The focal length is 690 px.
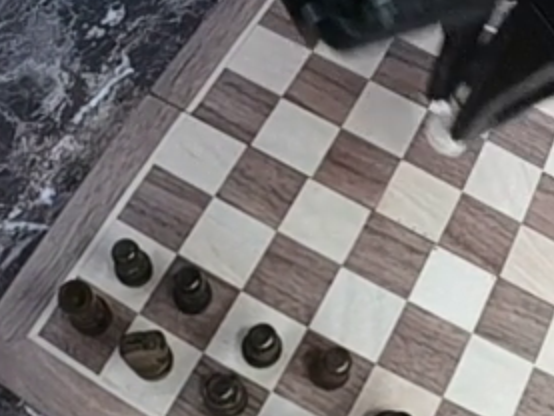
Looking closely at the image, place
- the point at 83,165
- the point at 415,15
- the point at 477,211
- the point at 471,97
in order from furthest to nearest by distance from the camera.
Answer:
the point at 83,165, the point at 477,211, the point at 471,97, the point at 415,15

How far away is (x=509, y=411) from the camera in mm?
262

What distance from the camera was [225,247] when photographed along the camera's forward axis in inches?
11.16

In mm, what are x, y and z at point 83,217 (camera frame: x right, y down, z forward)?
(-83, 4, 285)

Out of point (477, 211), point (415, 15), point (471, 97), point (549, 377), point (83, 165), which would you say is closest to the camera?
point (415, 15)

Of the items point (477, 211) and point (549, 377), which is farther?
point (477, 211)

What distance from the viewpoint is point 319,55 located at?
1.049 ft

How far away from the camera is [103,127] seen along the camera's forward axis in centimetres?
33.1

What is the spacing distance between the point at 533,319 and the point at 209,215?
5.70 inches

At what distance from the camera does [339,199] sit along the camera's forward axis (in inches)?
11.57

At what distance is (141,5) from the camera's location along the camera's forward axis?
36.1 centimetres

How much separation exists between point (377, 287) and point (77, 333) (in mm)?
123

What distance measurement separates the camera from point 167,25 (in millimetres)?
356

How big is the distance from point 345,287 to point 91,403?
0.368 ft

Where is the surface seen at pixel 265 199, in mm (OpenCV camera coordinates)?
(-5, -4, 292)

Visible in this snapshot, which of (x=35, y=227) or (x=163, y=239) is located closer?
(x=163, y=239)

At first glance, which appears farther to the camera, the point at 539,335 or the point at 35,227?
the point at 35,227

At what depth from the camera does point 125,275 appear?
0.870ft

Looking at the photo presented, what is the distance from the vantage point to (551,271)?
0.935 ft

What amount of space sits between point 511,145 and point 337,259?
10.0 cm

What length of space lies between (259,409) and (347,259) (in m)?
0.072

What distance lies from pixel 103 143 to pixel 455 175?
0.168m

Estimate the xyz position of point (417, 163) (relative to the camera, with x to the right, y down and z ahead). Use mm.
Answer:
(62, -20, 301)
